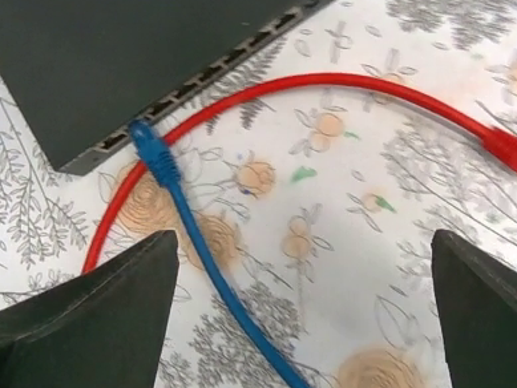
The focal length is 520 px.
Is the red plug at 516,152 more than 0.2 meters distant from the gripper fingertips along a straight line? nope
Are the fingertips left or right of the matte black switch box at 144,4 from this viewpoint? right
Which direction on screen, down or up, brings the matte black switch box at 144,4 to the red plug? down
